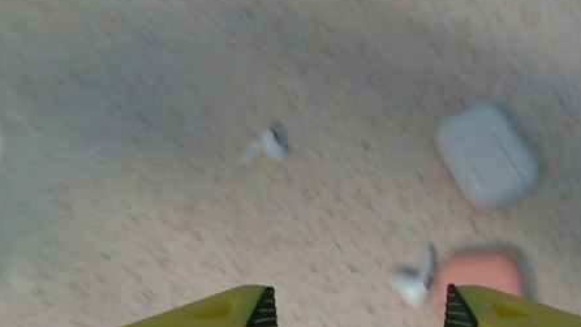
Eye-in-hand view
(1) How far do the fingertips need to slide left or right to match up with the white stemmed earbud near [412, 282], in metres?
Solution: right: 0.031 metres
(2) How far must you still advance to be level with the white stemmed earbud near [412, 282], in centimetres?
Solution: roughly 14.8 centimetres
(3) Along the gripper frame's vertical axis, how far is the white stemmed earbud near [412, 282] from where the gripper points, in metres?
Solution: down: 0.134 metres
